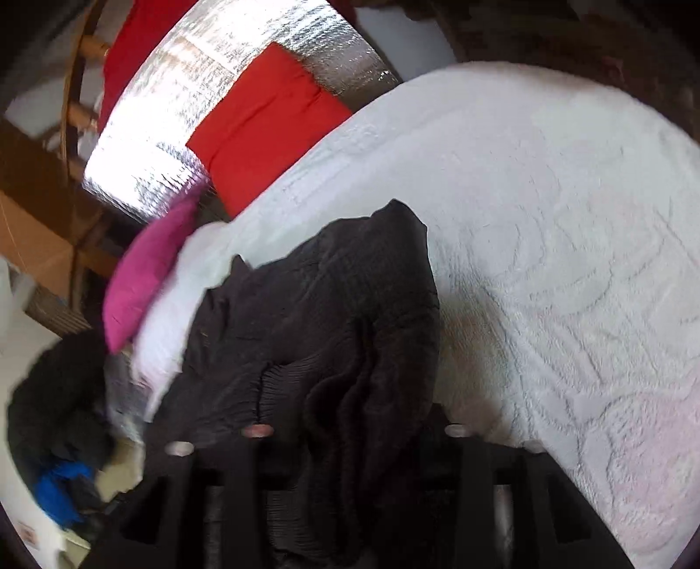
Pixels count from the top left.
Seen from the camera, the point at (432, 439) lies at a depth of 3.2 inches.
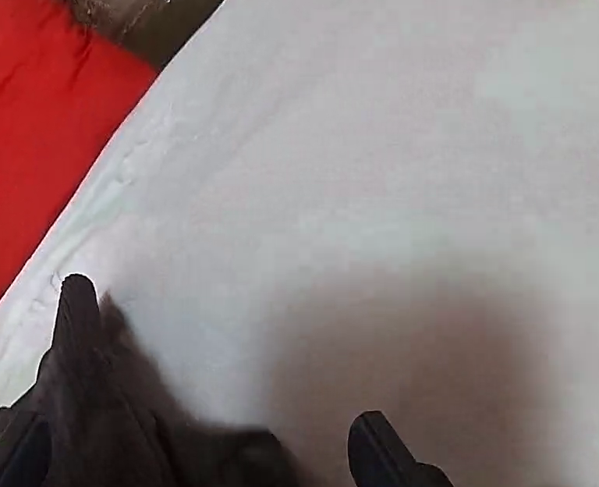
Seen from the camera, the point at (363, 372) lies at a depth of 6.0 inches.
